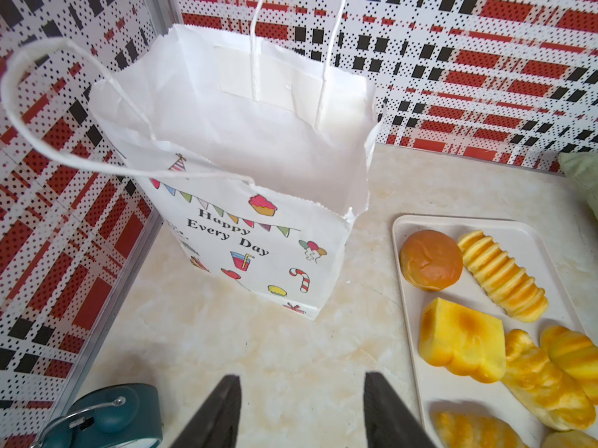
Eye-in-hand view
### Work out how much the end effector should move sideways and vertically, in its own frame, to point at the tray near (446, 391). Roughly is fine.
Right 19 centimeters and down 25 centimeters

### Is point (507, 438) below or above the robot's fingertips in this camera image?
Below

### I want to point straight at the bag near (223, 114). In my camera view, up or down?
Up

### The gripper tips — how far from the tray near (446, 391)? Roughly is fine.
35 centimeters

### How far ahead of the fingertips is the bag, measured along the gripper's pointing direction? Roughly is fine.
28 centimeters

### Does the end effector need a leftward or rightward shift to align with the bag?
Left

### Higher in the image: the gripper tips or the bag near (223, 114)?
The bag near (223, 114)

